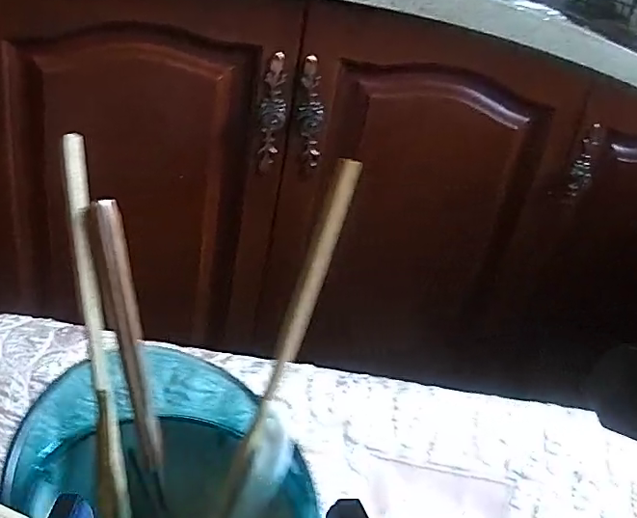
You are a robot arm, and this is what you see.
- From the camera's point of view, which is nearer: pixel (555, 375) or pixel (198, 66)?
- Pixel (198, 66)
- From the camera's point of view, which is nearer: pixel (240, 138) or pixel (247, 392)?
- Pixel (247, 392)
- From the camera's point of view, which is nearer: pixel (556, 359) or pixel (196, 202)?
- Pixel (196, 202)
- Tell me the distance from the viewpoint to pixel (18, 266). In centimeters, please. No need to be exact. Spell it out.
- Seventy-six centimetres
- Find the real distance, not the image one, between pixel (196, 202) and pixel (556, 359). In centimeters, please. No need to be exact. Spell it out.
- Sixty-seven centimetres
